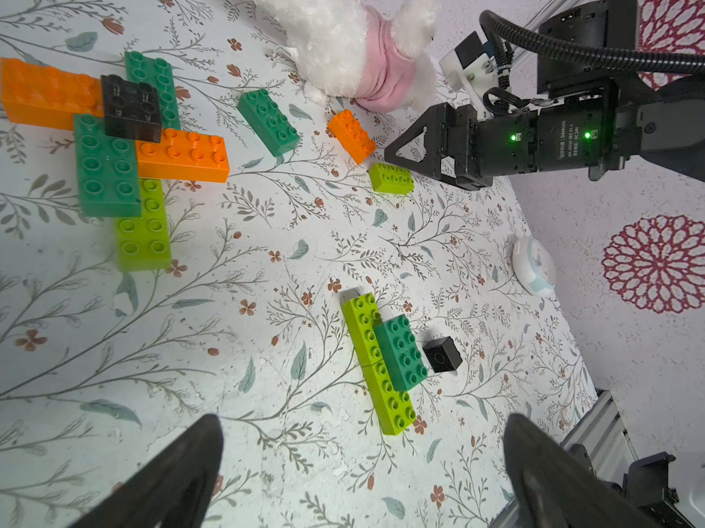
I want the one farther from the camera, the long lime green brick at pixel <392, 402> or the dark green lego brick at pixel <107, 166>.
the long lime green brick

Determine the length of the dark green lego brick at pixel <107, 166>.
about 0.063 m

